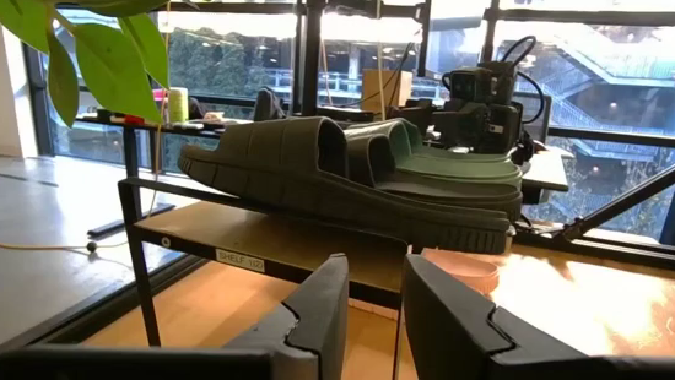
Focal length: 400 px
Let me know the depth of the surface at <636, 193>.
A: 66.7 centimeters B: 100.2 centimeters
Answer: A: 66.7 centimeters
Give me the range from the camera to the surface at <476, 6>.
A: 152.7 centimeters B: 332.4 centimeters
Answer: B: 332.4 centimeters
Which one is more distant from the lens: the surface at <206, 175> or the surface at <671, 327>?
A: the surface at <206, 175> B: the surface at <671, 327>
Answer: B: the surface at <671, 327>
Q: distance between the surface at <319, 319> and the surface at <476, 6>?
A: 378.7 centimeters B: 189.0 centimeters
Answer: A: 378.7 centimeters
The surface at <599, 50> or the surface at <319, 319>: which one is farther away from the camera?
A: the surface at <599, 50> B: the surface at <319, 319>
Answer: A: the surface at <599, 50>
Depth estimate for the surface at <165, 370>, please.
A: 7.2 centimeters B: 3.4 centimeters
Answer: B: 3.4 centimeters
